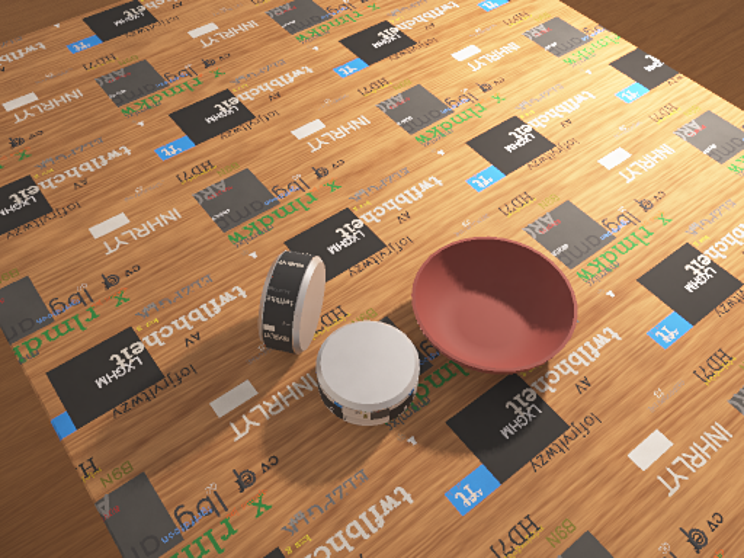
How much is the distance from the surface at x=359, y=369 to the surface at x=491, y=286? About 16.6 cm
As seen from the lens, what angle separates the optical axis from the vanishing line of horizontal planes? About 53 deg
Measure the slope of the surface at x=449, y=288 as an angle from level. About 32 deg
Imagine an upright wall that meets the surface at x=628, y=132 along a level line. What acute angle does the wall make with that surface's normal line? About 0 deg
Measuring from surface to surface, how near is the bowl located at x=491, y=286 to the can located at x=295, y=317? About 7.8 cm
